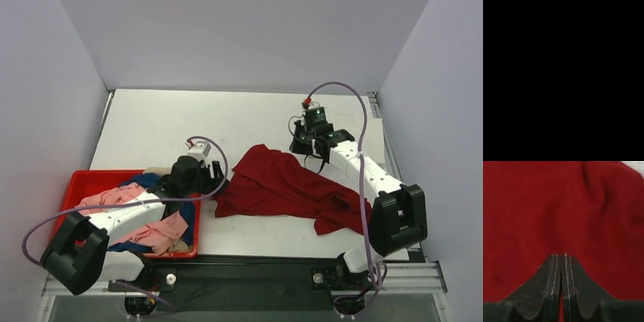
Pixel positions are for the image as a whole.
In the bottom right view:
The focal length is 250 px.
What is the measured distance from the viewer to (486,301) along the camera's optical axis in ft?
0.97

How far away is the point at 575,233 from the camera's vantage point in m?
0.25

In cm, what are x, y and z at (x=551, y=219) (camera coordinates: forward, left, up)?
(26.2, 1.2, 2.3)

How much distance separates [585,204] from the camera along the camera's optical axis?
24.1cm

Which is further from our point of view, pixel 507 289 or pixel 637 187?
pixel 507 289

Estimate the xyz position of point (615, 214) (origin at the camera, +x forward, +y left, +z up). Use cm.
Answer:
(23.6, -4.8, 2.5)

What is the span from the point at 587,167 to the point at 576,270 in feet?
0.47

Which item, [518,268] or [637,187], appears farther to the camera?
[518,268]

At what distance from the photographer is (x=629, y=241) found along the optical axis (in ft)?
0.77

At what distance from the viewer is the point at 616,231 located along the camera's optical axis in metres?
0.24

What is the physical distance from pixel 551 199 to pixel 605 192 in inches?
2.23

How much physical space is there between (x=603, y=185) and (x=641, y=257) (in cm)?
7.6

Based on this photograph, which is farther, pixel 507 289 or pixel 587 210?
pixel 507 289

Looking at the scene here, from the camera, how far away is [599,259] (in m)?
0.25

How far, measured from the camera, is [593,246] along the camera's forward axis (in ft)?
0.81

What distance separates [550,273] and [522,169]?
182mm

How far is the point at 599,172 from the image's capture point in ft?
0.74

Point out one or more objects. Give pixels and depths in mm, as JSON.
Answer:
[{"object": "dark red t-shirt", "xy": [537, 200], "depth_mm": 264}]
